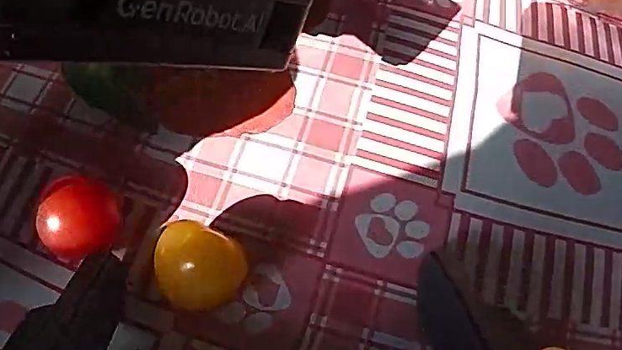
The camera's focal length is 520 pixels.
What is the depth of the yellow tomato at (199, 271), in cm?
11.9
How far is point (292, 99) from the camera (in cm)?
15.3
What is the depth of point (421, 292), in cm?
10.4
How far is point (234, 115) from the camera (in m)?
0.150
